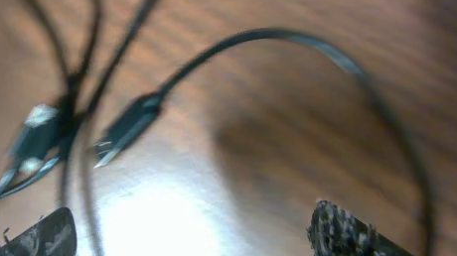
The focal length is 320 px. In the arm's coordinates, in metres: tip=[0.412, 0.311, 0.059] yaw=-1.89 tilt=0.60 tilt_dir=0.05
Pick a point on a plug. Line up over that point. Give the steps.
Plug: pixel (141, 113)
Spot straight below the gripper: (218, 212)
Gap right in the image: about -0.039 m
Gap up in the image: about 0.049 m
Image right, in the arm's axes = (cos(yaw), sin(yaw)) = (cos(-1.89), sin(-1.89)) = (-0.314, -0.949)
Image up, in the arm's axes = (-sin(yaw), cos(yaw)) = (0.949, -0.314)
Move = gap right * image right + gap up * image up = -0.039 * (-0.314, -0.949) + 0.049 * (0.949, -0.314) = (0.059, 0.022) m
Target = tip + move = (0.412, 0.311) + (0.059, 0.022) = (0.471, 0.333) m
Length of the move = sqrt(0.059^2 + 0.022^2) = 0.063 m
Lined up before the move (within 0.02 m)? 0.063 >= 0.02, so no
